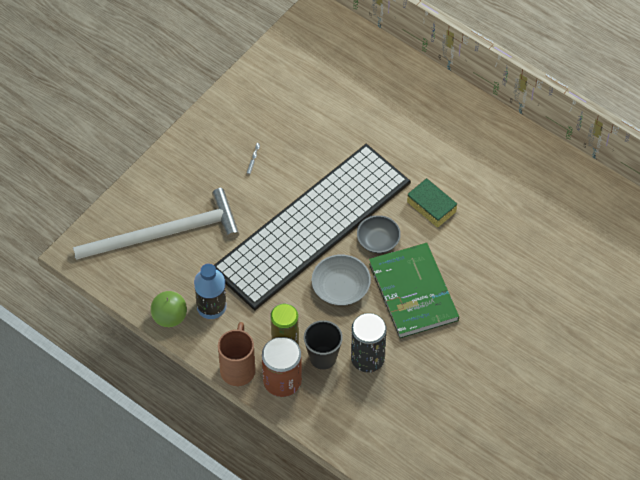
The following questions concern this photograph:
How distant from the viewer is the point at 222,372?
3853 millimetres

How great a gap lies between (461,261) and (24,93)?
162.6 centimetres

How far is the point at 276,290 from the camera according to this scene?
3.970 meters

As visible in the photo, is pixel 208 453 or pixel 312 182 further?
pixel 208 453

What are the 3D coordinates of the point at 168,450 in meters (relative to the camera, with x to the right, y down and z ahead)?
(-0.265, 0.368, 3.526)

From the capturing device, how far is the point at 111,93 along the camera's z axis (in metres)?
5.192

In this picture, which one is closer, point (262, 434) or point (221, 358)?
point (221, 358)

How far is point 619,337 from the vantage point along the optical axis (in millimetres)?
3924

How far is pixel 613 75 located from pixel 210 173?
1.492 m

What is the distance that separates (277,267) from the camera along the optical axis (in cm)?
399.2

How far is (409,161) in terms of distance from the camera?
163.27 inches

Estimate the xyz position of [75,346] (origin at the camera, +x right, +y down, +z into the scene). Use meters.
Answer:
(-0.581, 0.253, 4.796)

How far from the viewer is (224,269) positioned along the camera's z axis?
157.09 inches

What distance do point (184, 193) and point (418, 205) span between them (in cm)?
47.7

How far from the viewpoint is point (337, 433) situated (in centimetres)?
381.6

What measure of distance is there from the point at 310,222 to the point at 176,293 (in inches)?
12.69

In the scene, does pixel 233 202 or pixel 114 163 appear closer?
pixel 233 202
